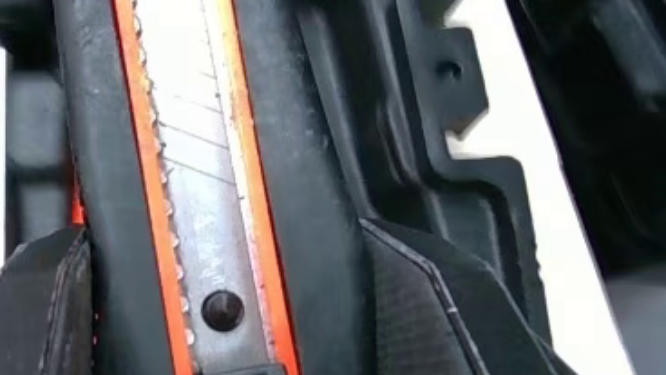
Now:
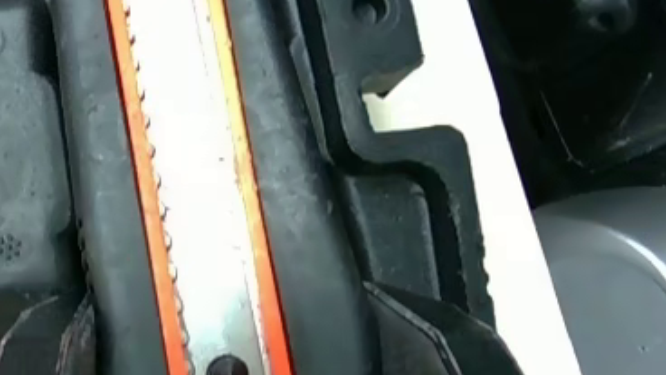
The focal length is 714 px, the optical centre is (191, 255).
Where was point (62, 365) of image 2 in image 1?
on the gripper
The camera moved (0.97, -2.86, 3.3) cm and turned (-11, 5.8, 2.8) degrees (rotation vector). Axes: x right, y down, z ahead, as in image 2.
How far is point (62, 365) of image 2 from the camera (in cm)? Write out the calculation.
Match in image 1: it moves with the camera, so can't triangulate
Depth by eye ~ 7.7 cm
